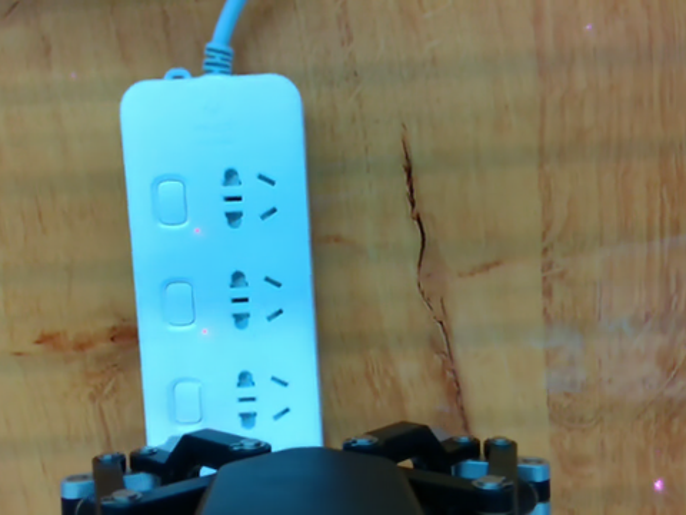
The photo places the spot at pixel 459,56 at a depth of 11.5 inches.
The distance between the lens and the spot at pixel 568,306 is 11.9 inches.
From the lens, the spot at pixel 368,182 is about 11.6 inches away.
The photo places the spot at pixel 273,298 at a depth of 10.5 inches.
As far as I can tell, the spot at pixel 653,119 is 11.7 inches from the camera.
